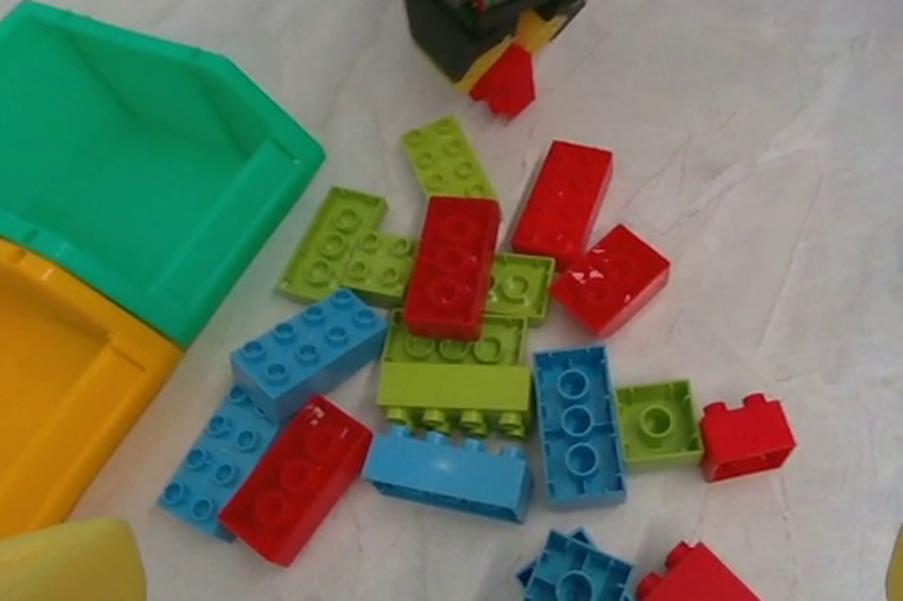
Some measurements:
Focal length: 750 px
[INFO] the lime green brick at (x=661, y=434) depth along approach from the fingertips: 17.9 centimetres.
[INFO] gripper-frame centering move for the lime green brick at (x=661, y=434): 6.2 centimetres to the right; 12.1 centimetres down.
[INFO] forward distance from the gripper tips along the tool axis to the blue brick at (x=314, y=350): 20.9 centimetres.
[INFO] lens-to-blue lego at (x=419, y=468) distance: 29.5 centimetres.
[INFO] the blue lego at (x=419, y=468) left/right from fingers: 3.5 centimetres to the left.
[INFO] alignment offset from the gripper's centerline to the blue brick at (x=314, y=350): 8.4 centimetres to the left; 9.9 centimetres down.
